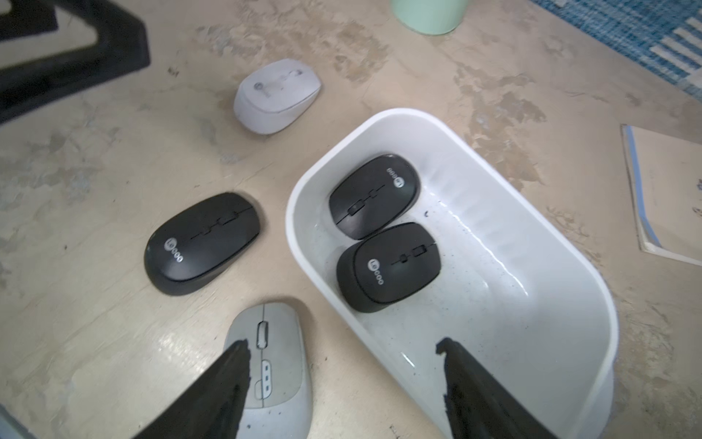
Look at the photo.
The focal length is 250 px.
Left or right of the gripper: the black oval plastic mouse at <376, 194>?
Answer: Right.
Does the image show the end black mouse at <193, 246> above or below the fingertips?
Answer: Above.
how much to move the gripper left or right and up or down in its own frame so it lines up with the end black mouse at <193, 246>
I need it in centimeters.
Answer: 12.7 cm to the left / 2.2 cm down.
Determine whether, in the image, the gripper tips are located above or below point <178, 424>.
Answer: Above.
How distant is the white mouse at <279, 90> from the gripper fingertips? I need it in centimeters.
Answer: Approximately 24.7 cm.
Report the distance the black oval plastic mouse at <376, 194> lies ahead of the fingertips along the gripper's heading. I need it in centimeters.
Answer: Approximately 15.6 cm.
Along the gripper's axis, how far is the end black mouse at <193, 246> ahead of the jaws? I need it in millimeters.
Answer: Approximately 108 mm.
